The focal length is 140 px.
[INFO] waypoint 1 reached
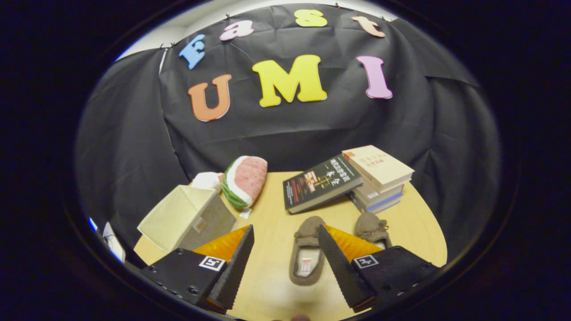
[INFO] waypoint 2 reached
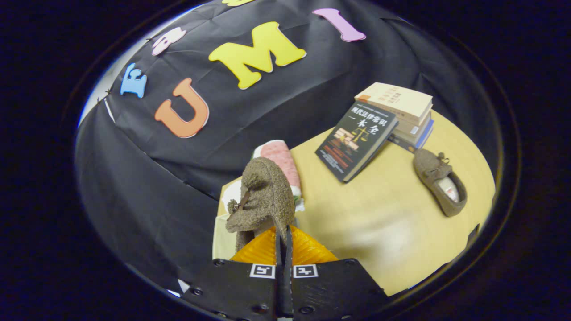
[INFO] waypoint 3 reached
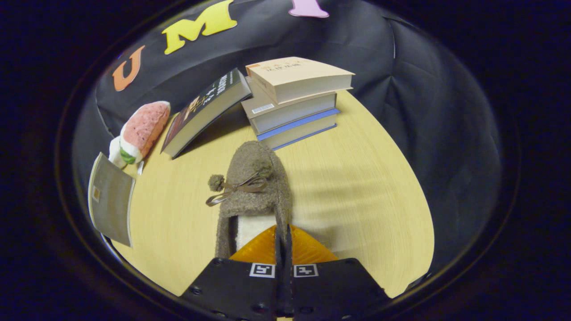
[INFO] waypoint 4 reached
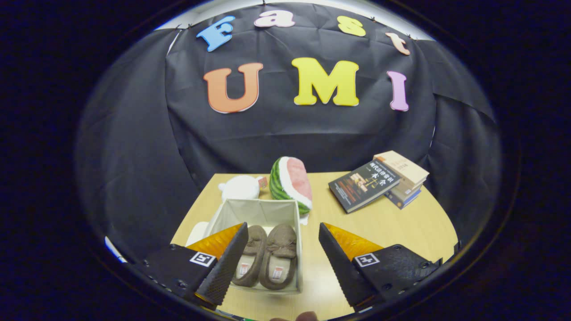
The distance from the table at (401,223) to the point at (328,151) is 57.3 centimetres.
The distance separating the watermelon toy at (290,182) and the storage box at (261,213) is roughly 15.3 centimetres.
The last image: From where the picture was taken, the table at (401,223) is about 36.1 centimetres away.
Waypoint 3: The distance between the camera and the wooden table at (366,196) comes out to 18.6 centimetres.
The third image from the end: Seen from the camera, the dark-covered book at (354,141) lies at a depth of 40.2 centimetres.
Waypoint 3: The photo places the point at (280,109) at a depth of 22.7 centimetres.
